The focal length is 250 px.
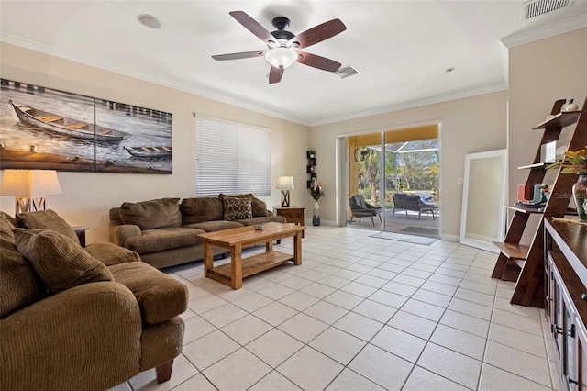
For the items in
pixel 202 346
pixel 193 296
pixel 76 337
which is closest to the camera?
pixel 76 337

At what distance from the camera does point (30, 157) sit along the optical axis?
9.59ft

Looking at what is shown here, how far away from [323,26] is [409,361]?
256cm

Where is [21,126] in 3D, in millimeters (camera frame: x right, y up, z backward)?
(-3066, 781, -2863)

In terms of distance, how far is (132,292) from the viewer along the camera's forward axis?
55.0 inches

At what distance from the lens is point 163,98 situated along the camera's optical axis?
4051 mm

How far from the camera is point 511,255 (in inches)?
97.8

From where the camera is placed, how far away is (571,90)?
269 centimetres

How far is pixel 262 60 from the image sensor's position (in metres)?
3.39

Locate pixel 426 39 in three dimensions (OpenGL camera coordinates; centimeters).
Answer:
(153, 179, -293)

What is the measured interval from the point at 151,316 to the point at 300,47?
8.27ft

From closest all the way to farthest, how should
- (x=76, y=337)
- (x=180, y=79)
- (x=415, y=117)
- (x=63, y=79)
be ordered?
(x=76, y=337)
(x=63, y=79)
(x=180, y=79)
(x=415, y=117)

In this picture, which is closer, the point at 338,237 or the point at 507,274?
the point at 507,274

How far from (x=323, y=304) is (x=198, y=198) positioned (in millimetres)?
2795

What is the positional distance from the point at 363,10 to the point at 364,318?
9.19 ft

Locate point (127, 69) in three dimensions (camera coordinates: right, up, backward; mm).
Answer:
(-2358, 1796, -3617)

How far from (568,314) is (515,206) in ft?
5.95

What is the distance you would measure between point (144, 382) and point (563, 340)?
220 cm

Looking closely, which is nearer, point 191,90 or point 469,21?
point 469,21

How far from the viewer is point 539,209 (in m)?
2.27

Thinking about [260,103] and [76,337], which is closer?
[76,337]

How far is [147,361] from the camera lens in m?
1.28

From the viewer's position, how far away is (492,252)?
392 centimetres
